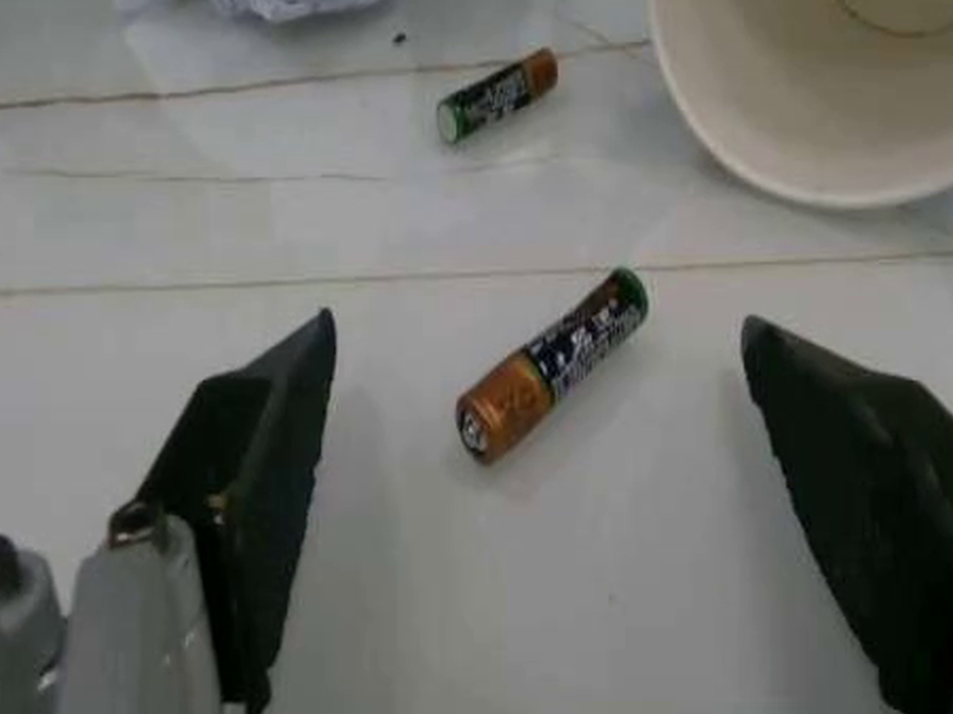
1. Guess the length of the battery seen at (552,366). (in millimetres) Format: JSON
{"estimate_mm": 46}
